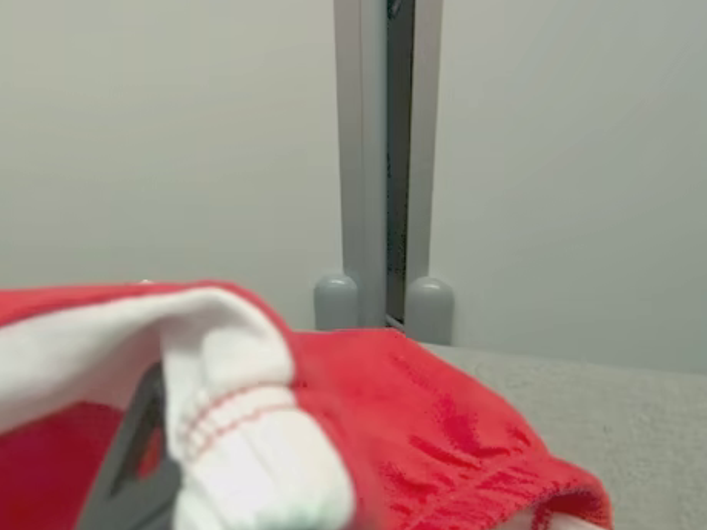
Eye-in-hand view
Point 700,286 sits 60.6 cm from the camera.
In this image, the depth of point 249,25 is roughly 58.1 cm.
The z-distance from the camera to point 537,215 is 61.1 cm.
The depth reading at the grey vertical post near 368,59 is 58.3 cm.
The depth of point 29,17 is 60.9 cm.
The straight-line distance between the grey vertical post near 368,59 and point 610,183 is 19.4 cm.
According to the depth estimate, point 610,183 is 58.6 cm from the camera.
